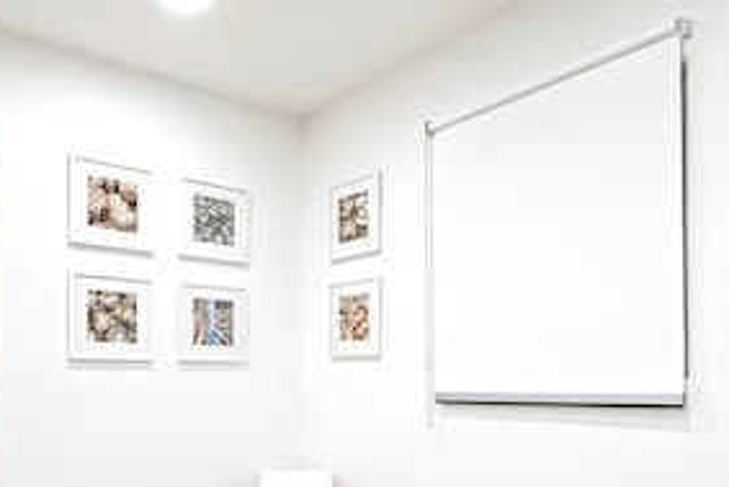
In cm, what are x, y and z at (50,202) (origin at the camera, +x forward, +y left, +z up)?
(235, 115, 13)

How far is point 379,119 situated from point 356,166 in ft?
0.69

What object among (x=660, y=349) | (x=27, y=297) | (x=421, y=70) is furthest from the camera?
(x=421, y=70)

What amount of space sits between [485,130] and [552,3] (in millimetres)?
409

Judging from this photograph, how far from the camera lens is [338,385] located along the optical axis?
275 centimetres

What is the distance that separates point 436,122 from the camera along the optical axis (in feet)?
8.17

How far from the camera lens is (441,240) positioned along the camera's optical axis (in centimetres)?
241

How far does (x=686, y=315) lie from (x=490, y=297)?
640 millimetres

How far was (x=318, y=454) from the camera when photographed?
9.20 ft

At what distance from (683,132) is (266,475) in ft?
6.35

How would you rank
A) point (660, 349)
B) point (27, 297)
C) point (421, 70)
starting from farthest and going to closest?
point (421, 70)
point (27, 297)
point (660, 349)

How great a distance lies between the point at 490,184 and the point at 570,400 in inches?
30.6

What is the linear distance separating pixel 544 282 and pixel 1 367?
1.86 m

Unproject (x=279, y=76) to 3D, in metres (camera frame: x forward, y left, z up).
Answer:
(2.76, 0.35, 0.64)

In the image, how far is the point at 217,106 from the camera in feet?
9.50

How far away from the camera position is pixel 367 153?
281 cm

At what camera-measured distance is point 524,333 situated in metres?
2.08

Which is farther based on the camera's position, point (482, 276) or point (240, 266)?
point (240, 266)

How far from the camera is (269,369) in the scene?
2844mm

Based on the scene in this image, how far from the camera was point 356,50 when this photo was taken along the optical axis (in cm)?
260

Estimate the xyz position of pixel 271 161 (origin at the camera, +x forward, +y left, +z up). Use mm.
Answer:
(3036, 433, 342)

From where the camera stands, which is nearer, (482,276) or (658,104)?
(658,104)
